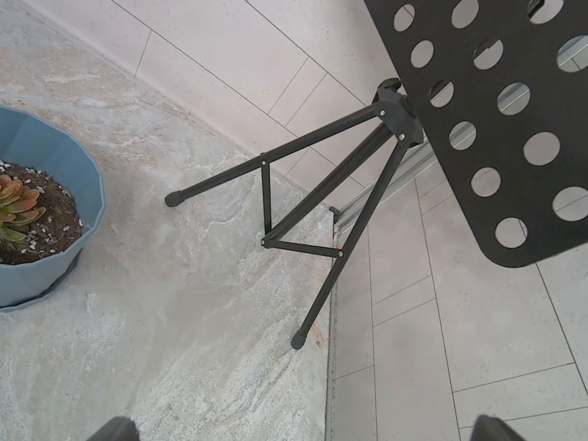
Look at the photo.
How much more remote from the camera is point (313, 218) than point (432, 193)? -> 3.7 inches.
Give me the range from the camera to point (335, 420). -> 21.1 inches.
How far is it from point (300, 21) over to point (302, 215)? -> 10.4 inches.
Depth estimate for point (278, 225), please. -> 21.2 inches.
Is distance camera to point (300, 21) smaller than 40 inches? Return a boolean. -> True
Where along the depth axis is point (170, 269), counting from the camera? -> 18.0 inches.
How far into the scene is point (302, 215), counting from the camera? -> 20.0 inches.
